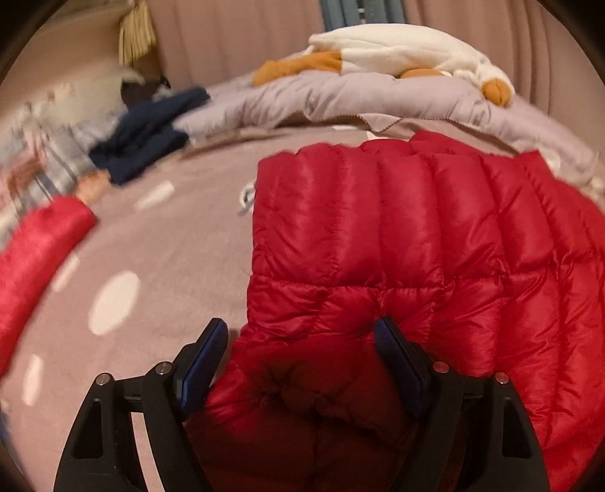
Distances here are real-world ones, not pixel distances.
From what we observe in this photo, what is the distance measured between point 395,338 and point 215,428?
8.1 cm

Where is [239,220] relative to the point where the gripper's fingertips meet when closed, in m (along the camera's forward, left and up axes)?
(0.077, 0.057, 0.071)

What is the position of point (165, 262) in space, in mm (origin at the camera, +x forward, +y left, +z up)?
(182, 121, -2)

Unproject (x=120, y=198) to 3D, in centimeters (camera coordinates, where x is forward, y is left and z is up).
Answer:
(33.0, 34.1, 11.5)

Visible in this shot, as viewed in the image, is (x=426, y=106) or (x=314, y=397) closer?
(x=314, y=397)

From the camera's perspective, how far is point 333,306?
10.5 cm

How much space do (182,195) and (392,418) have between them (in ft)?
1.02

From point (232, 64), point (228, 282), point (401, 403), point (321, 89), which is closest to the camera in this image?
point (401, 403)

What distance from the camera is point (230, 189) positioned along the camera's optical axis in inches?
9.95

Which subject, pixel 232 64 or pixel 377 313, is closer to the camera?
pixel 377 313

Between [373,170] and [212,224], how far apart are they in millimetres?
154

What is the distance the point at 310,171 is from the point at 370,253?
5.4 centimetres

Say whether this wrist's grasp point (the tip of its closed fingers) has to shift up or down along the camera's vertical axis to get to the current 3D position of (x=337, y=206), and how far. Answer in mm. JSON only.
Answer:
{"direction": "up", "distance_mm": 62}

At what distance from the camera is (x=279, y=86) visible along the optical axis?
0.38 meters

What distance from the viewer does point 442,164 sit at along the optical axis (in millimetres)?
122

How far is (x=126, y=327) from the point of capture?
0.14 metres

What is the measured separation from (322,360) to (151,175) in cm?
46.0

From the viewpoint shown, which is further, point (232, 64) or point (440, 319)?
point (232, 64)

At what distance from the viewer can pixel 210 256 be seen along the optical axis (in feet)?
0.58

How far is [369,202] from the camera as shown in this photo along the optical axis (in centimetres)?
11.8

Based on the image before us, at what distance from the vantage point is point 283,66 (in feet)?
1.63

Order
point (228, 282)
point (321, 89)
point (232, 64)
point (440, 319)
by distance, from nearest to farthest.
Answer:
point (440, 319) → point (228, 282) → point (321, 89) → point (232, 64)

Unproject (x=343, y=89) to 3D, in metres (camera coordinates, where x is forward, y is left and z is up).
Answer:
(0.314, -0.069, 0.288)

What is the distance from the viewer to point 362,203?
0.384ft

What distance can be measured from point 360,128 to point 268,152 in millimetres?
149

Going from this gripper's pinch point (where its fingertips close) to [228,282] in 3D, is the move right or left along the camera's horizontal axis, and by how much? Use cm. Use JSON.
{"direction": "left", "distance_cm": 5.1}

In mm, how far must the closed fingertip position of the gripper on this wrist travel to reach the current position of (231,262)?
74
